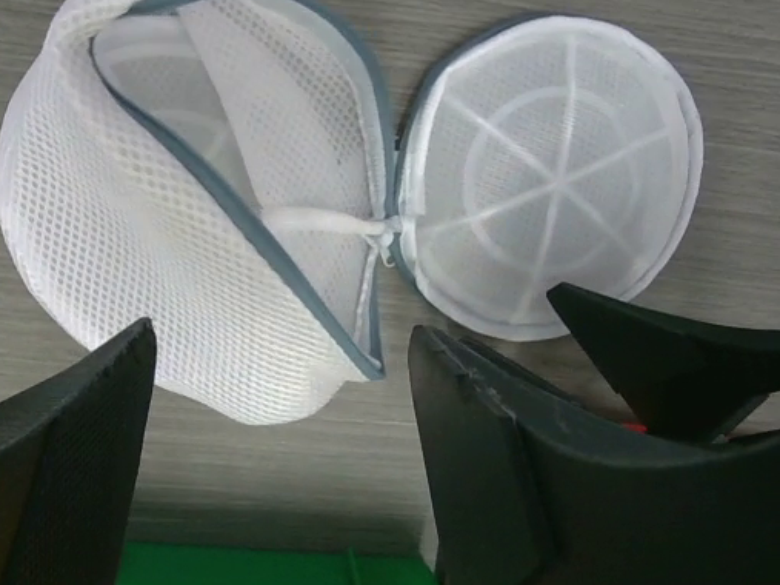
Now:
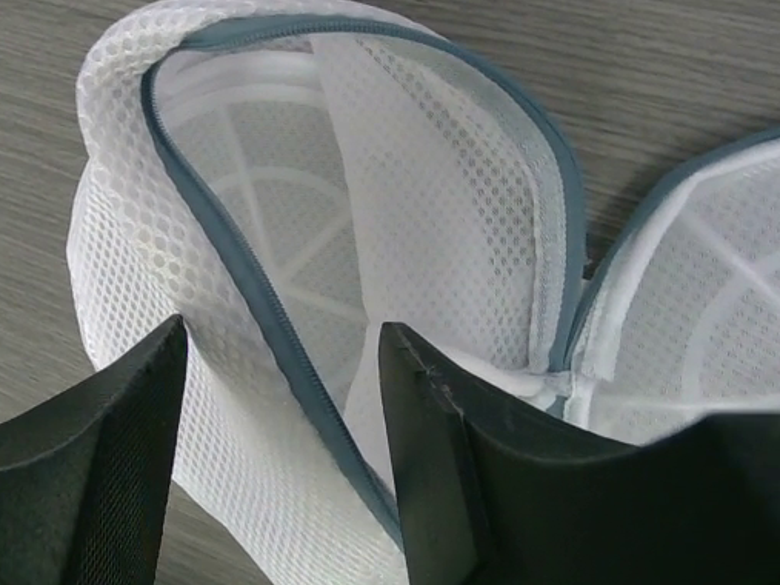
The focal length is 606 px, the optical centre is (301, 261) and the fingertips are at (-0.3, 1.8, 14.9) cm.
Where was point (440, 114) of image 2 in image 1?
[281, 49]
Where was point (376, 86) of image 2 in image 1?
[232, 34]
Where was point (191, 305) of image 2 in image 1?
[173, 212]
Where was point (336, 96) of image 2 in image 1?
[204, 44]
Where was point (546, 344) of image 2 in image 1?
[381, 198]
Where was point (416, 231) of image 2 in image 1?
[281, 135]
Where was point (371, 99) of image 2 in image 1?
[231, 43]
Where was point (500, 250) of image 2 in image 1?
[339, 139]
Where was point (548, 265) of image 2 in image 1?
[372, 144]
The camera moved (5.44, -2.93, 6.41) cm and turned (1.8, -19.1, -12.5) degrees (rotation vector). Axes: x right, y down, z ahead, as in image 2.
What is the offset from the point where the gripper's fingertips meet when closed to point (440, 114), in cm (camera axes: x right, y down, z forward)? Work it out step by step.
Same point in image 1: (281, 49)
Lens distortion: small
Corrected for the turn = (281, 49) rotated by (-1.8, 19.1, 12.5) degrees = (534, 82)
Disparity in x = 534 - 440 = 94 px
Pixels from centre = 534 - 301 = 233 px
Depth = (focal length × move right - pixels from centre × move ahead) / disparity = (606 × 5.44 - 233 × 6.41) / 94 = (3296.64 - 1493.53) / 94 = 1803.11 / 94 = 19.2 cm
Right of the camera = (x - centre x) × depth / focal length = (440 - 301) × 19.2 / 606 = 4.4 cm
Down from the camera = (y - centre y) × depth / focal length = (114 - 261) × 19.2 / 606 = -4.7 cm
Offset = (right, down, depth) - fingertips = (4.4, -4.7, 19.2) - (-0.3, 1.8, 14.9) = (4.7, -6.5, 4.3) cm
Would closing now pinch that exact spot? no
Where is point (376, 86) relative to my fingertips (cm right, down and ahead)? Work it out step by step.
Same point in image 1: (232, 34)
Lens distortion: small
Corrected for the turn = (232, 34) rotated by (-1.8, 19.1, 12.5) degrees = (485, 61)
Disparity in x = 485 - 376 = 109 px
Pixels from centre = 485 - 301 = 184 px
Depth = (focal length × move right - pixels from centre × move ahead) / disparity = (606 × 5.44 - 184 × 6.41) / 109 = (3296.64 - 1179.44) / 109 = 2117.2 / 109 = 19.4 cm
Right of the camera = (x - centre x) × depth / focal length = (376 - 301) × 19.4 / 606 = 2.4 cm
Down from the camera = (y - centre y) × depth / focal length = (86 - 261) × 19.4 / 606 = -5.6 cm
Offset = (right, down, depth) - fingertips = (2.4, -5.6, 19.4) - (-0.3, 1.8, 14.9) = (2.7, -7.4, 4.5) cm
Would closing now pinch that exact spot? no
